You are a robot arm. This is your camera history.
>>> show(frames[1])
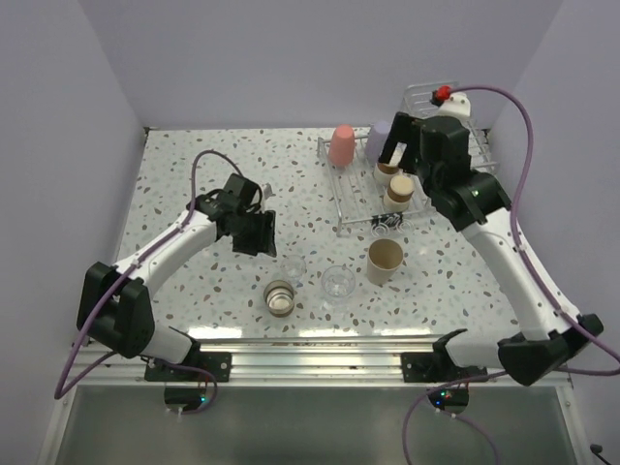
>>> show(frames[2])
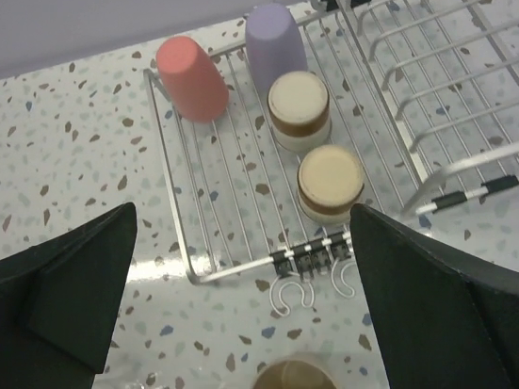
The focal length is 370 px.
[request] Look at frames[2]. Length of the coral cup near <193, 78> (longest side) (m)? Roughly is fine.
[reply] 0.12 meters
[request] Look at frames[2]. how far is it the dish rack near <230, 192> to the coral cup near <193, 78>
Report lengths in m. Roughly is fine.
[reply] 0.17 meters
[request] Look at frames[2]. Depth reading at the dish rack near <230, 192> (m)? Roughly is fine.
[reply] 0.53 meters
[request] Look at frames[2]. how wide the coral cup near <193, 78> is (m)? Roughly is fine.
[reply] 0.07 meters
